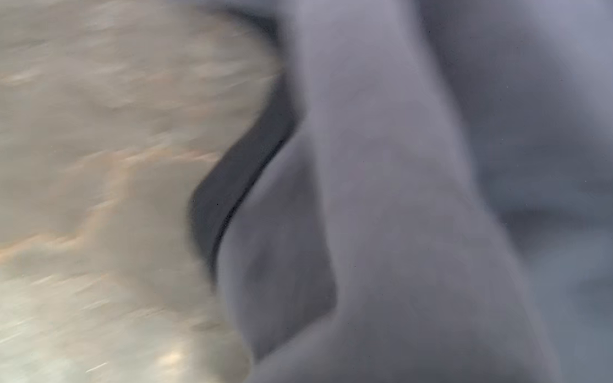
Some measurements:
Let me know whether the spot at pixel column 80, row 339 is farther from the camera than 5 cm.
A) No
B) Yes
B)
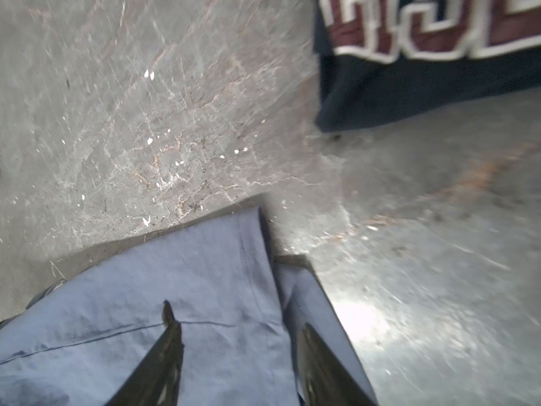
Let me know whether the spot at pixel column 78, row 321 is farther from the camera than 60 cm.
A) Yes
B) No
B)
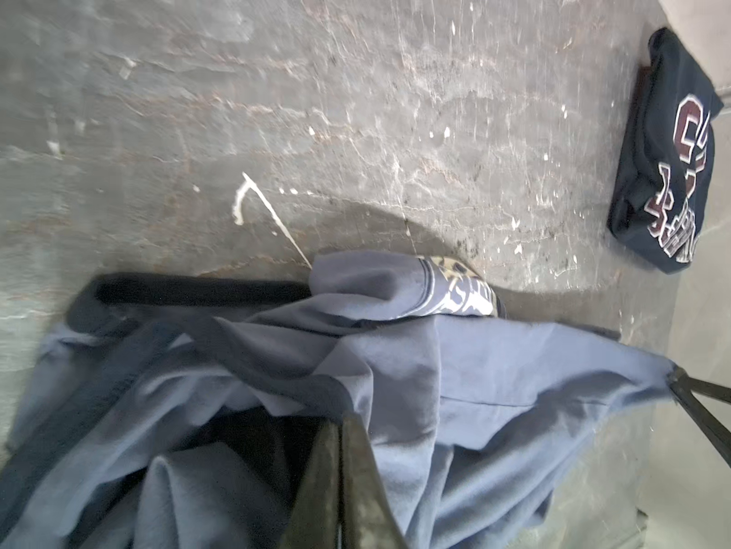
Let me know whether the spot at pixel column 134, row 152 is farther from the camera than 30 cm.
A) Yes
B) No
B)
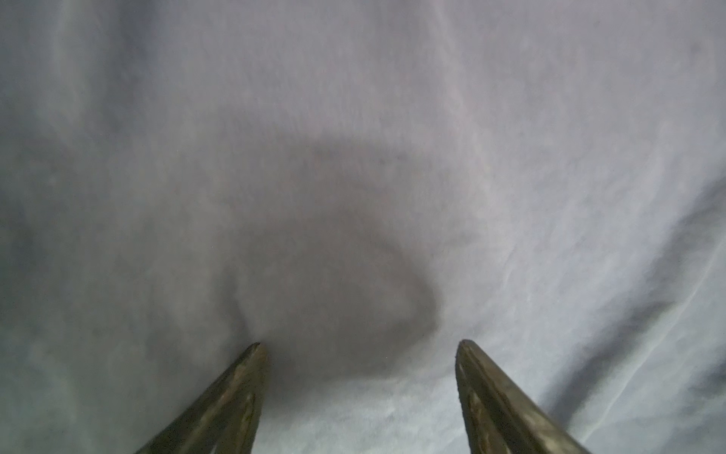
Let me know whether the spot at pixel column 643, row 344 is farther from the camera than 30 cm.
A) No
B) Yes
A)
